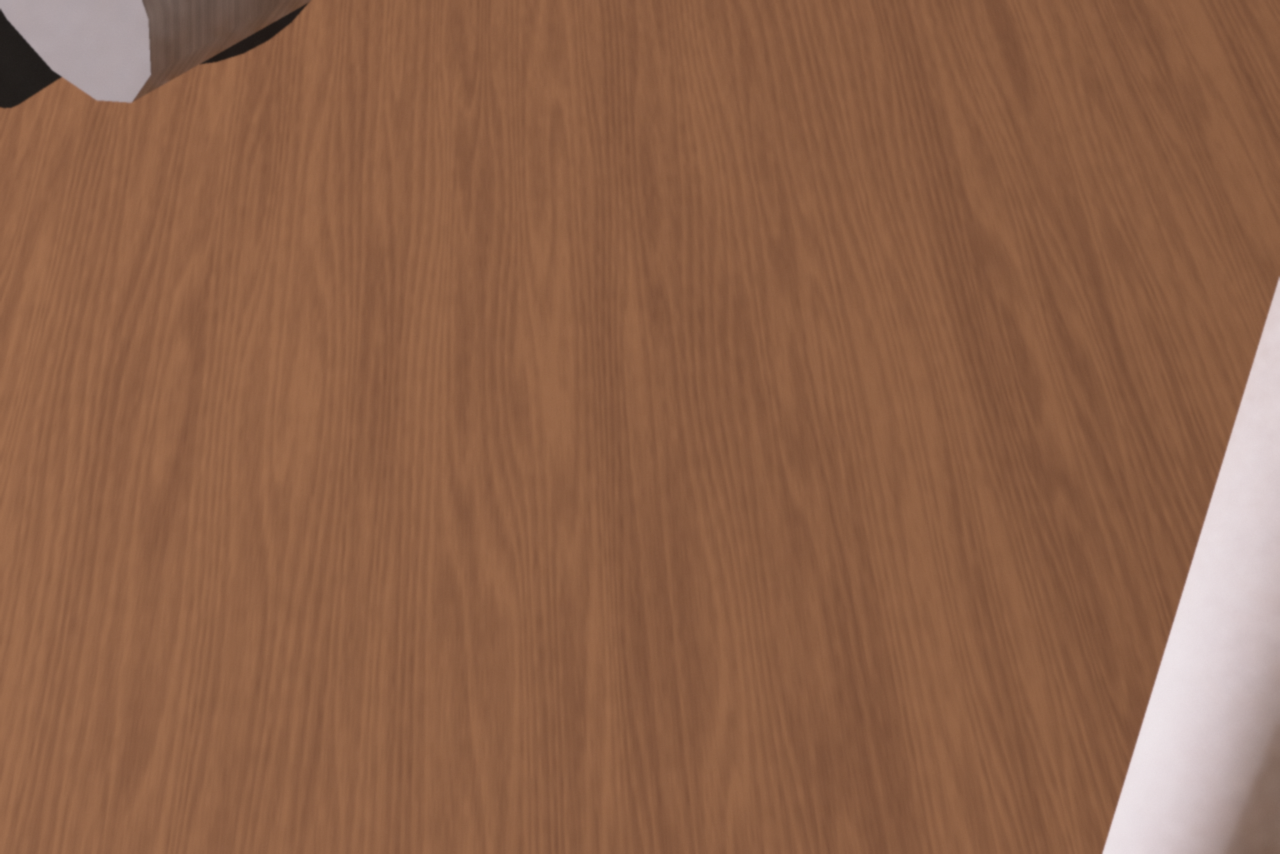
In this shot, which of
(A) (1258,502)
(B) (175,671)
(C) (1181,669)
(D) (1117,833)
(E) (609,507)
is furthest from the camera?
(E) (609,507)

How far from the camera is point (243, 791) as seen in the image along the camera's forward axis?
67.7cm

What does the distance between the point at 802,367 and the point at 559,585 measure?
169 mm

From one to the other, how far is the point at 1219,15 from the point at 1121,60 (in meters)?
0.079

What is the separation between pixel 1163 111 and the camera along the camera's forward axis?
97.1cm

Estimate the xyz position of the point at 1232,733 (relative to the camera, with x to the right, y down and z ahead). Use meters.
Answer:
(0.133, 0.069, 0.402)

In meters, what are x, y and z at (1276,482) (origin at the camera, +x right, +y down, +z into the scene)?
(0.125, 0.011, 0.351)

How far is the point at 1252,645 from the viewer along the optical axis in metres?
0.381

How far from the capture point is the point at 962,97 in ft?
3.202

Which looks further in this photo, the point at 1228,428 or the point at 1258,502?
the point at 1228,428

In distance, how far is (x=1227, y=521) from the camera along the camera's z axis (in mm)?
371

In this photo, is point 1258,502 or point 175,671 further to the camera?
point 175,671

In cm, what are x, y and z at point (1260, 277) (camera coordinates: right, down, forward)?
(30.7, -7.4, 88.2)

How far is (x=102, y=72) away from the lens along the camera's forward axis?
29.3 cm

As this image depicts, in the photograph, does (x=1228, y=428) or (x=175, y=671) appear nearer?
(x=175, y=671)

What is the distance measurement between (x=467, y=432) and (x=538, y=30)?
308 millimetres

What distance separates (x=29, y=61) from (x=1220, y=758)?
1.058 ft

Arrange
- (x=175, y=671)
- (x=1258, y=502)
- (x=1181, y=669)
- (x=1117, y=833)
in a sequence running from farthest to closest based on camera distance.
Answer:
(x=175, y=671), (x=1117, y=833), (x=1181, y=669), (x=1258, y=502)

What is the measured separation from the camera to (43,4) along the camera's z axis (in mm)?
294

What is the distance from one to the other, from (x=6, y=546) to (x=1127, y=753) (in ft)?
1.535

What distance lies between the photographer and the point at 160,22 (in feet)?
0.902

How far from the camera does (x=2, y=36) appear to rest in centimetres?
42.1

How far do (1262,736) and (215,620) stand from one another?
456mm
